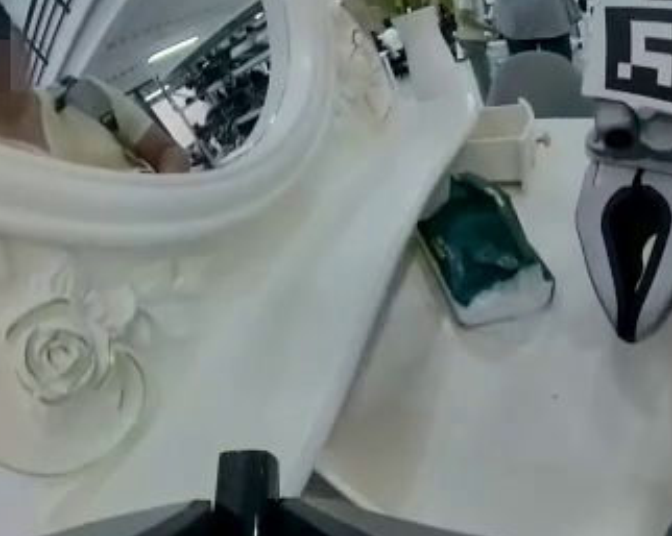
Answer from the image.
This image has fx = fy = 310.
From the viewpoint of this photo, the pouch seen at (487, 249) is 297 millimeters away.
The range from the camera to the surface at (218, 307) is 249 millimeters.
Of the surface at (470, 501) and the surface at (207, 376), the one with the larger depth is the surface at (207, 376).
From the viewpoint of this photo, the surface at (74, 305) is 148 millimeters away.
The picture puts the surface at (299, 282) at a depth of 276 millimeters.
